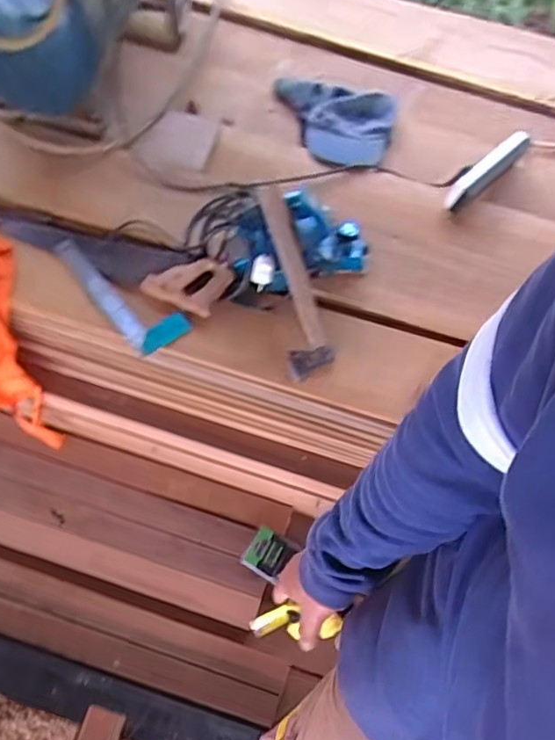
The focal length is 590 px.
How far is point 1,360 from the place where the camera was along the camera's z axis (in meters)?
1.181

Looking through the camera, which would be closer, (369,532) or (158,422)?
(369,532)

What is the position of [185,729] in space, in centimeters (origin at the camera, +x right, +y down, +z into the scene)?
(-17.5, 68.9, 99.8)

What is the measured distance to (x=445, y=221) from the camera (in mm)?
1361

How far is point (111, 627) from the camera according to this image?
1140 mm

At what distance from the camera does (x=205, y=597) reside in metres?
1.186

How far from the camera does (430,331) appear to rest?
1213 millimetres

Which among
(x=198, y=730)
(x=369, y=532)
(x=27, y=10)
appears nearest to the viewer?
(x=369, y=532)

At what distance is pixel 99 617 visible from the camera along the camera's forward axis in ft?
3.774

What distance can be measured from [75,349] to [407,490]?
0.946 meters

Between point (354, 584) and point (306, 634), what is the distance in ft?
0.356

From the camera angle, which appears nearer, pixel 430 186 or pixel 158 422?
pixel 158 422

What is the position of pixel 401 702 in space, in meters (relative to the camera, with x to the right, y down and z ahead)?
(0.108, 0.284, 0.461)

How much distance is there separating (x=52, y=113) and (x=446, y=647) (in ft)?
4.436

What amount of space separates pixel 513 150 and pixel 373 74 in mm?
386

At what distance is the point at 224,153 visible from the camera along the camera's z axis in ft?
4.777

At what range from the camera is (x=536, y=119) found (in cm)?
160.6

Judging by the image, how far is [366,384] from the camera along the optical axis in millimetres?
1122

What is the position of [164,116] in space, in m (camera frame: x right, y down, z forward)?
(-0.262, -0.537, 1.498)

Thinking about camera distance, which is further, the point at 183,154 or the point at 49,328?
the point at 183,154

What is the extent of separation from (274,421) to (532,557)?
3.230ft

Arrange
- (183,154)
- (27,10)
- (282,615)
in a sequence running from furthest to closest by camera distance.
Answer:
(183,154) > (27,10) > (282,615)

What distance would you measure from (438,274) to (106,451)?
0.797 meters
